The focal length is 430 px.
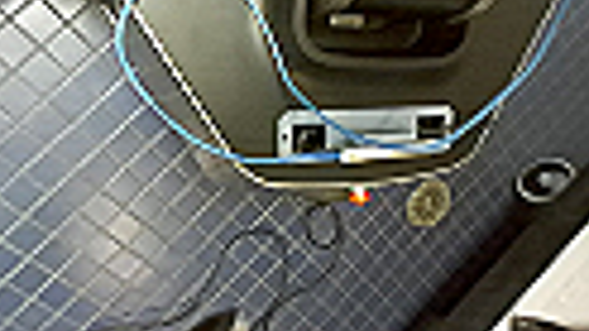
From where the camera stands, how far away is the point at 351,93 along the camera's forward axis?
44.4 centimetres

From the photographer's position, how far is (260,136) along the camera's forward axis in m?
0.415

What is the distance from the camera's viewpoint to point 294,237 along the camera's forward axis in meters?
0.862

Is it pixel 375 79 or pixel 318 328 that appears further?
pixel 318 328

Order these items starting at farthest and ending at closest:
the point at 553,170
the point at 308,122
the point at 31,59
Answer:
the point at 553,170 > the point at 31,59 > the point at 308,122

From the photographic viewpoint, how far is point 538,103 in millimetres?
1016

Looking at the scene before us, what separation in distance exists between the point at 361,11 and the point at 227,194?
0.463 m

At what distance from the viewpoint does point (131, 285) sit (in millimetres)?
753

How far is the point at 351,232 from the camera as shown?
0.916 metres

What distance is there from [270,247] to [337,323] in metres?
0.276

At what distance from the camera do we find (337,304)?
0.958m

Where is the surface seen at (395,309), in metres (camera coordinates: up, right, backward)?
(-0.345, 0.241, -1.036)

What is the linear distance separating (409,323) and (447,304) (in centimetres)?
12.4

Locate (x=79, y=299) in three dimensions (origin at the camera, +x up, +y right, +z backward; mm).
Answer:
(-227, -364, -723)

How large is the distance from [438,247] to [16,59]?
0.919 m

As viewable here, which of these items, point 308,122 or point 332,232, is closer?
point 308,122

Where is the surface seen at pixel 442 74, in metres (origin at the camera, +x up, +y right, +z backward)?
(0.102, 0.167, -0.482)

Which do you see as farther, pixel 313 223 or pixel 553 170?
pixel 553 170

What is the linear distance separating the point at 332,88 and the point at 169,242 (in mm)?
467

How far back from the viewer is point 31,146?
0.630 metres

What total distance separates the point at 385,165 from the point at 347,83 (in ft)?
0.329

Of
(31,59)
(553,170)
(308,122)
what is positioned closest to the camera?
(308,122)

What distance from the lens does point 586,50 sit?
1026mm
